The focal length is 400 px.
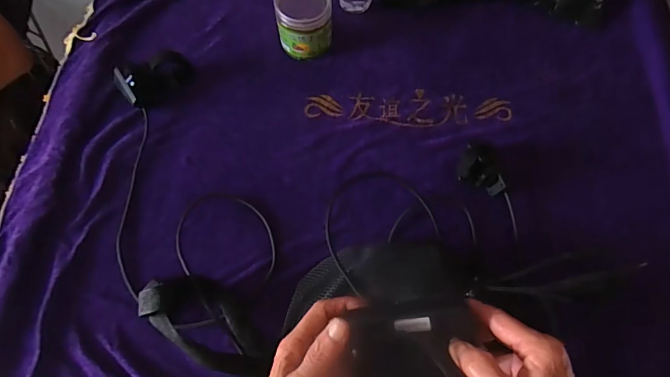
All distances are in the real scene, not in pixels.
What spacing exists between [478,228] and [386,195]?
12.6 cm

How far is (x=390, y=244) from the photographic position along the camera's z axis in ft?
1.490

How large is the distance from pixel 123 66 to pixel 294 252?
0.363m

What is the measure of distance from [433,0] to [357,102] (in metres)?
0.221

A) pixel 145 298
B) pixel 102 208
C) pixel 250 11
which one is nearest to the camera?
pixel 145 298

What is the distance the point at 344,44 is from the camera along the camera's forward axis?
631 mm

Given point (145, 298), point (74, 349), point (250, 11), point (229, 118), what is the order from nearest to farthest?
point (145, 298), point (74, 349), point (229, 118), point (250, 11)

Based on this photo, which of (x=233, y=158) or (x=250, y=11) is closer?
(x=233, y=158)

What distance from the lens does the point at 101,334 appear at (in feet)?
1.572

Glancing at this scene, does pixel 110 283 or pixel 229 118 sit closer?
pixel 110 283

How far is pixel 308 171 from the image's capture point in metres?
0.552

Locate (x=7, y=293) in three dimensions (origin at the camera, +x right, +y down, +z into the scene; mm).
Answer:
(-389, 125, 493)

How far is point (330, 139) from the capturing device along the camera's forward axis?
1.869 feet

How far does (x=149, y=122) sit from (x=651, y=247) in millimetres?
687

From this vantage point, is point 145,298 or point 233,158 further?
point 233,158

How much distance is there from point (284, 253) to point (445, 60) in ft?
1.250

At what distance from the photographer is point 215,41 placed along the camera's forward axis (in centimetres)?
62.8

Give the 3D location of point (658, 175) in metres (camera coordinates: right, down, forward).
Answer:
(0.449, -0.019, 0.542)

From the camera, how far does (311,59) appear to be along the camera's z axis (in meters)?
0.620

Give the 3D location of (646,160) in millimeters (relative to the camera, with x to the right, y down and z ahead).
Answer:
(440, -39, 551)

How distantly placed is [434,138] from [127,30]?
502 millimetres

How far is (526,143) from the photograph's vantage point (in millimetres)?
566

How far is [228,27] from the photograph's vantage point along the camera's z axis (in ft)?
2.097
